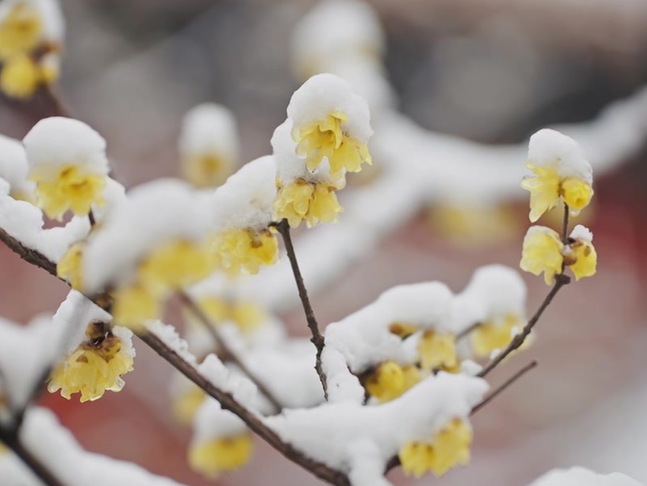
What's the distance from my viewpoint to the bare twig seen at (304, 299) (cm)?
21.6
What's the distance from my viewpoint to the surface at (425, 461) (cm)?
21.3
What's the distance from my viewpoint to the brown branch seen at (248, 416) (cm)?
20.8
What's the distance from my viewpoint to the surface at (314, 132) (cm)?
20.3
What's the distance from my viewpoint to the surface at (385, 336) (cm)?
24.5
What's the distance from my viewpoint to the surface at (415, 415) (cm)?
21.2
